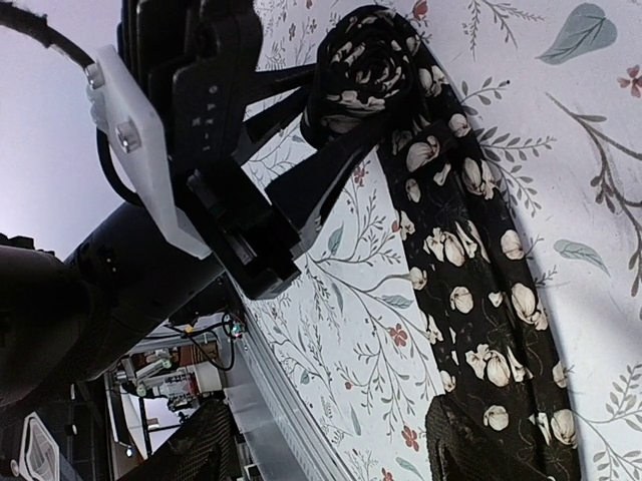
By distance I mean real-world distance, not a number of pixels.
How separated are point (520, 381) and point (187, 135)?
0.482 ft

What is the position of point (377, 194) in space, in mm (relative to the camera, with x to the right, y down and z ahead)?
(33, -26, 204)

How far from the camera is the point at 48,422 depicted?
3.162 m

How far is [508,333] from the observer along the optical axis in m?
0.122

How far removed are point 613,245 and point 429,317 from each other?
9.6cm

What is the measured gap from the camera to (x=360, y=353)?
9.50 inches

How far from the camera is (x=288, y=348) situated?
0.382 meters

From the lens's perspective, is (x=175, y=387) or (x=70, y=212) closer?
(x=70, y=212)

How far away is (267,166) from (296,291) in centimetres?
14.2

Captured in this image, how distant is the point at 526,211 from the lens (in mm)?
119

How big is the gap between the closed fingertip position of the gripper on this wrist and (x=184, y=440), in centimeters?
4.4

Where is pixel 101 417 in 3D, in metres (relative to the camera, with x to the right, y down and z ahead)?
(-3.703, 3.005, 4.379)

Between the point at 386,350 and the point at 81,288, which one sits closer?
the point at 81,288

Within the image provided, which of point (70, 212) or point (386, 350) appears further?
point (70, 212)

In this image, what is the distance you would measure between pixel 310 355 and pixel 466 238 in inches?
9.20

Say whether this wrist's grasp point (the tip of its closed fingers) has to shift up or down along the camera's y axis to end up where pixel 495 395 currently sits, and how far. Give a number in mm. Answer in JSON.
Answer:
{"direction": "down", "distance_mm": 18}

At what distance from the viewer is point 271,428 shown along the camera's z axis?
517 millimetres

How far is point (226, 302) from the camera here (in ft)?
1.996

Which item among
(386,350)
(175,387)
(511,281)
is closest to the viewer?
(511,281)

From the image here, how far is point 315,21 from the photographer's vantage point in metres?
0.243

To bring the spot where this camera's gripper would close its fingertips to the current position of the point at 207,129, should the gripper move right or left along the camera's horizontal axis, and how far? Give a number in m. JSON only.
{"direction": "left", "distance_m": 0.028}

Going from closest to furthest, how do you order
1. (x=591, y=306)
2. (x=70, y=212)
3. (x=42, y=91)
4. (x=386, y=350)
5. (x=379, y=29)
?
(x=591, y=306), (x=379, y=29), (x=386, y=350), (x=42, y=91), (x=70, y=212)

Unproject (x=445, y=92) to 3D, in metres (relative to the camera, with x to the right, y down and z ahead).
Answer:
(0.056, -0.066, 0.139)

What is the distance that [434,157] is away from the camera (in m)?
0.139

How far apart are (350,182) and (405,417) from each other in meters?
0.161

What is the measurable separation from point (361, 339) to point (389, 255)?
0.243ft

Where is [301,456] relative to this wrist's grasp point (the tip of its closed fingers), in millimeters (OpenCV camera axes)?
(-30, 242, 304)
